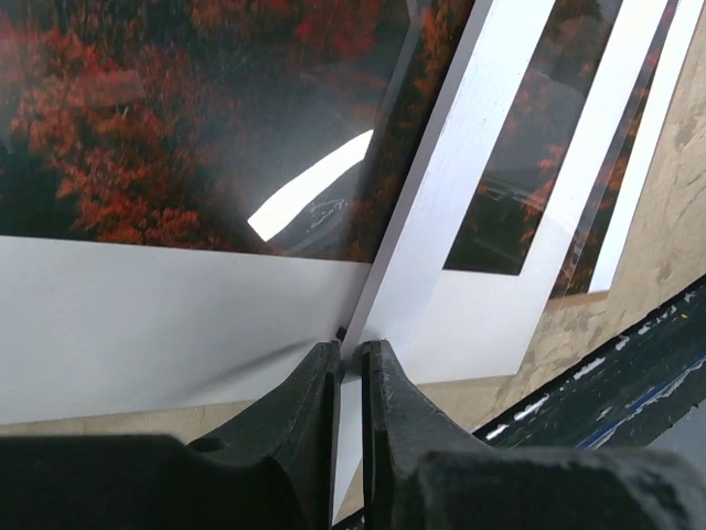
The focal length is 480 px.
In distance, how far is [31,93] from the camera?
0.334 feet

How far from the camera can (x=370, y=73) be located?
0.13m

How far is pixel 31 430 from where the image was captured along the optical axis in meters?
0.12

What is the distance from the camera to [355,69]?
0.422ft

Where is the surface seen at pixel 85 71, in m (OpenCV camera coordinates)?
(-0.057, -0.041, 0.104)

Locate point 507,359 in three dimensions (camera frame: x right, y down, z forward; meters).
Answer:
(0.072, 0.044, 0.215)

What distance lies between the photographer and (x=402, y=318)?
0.536 ft

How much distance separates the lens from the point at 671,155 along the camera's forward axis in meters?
0.21

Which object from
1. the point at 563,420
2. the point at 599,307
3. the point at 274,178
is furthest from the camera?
the point at 563,420

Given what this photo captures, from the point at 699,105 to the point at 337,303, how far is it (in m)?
0.20

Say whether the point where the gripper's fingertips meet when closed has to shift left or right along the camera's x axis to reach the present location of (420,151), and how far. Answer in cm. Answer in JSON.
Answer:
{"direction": "right", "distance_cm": 2.1}

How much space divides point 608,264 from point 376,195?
0.14 m

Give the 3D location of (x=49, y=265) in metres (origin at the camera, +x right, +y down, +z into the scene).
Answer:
(-0.070, 0.000, 0.113)

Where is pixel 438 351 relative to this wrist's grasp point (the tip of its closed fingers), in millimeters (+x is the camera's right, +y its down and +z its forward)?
(34, 8, 41)

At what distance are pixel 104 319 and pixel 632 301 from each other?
0.25 metres

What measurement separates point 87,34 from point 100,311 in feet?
0.21

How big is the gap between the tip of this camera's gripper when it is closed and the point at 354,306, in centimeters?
1.6

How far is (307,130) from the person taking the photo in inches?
5.08

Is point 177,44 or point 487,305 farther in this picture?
point 487,305

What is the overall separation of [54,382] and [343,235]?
3.34 inches

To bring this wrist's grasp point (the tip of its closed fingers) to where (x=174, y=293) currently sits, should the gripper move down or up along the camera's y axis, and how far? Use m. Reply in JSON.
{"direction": "up", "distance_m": 0.019}

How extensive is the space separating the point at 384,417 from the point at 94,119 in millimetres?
90

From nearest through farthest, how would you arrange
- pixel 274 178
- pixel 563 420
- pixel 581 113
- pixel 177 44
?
1. pixel 177 44
2. pixel 274 178
3. pixel 581 113
4. pixel 563 420

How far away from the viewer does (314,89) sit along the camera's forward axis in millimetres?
126

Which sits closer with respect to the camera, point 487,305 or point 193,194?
point 193,194

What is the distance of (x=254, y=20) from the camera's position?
0.367 ft

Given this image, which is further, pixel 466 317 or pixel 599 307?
pixel 599 307
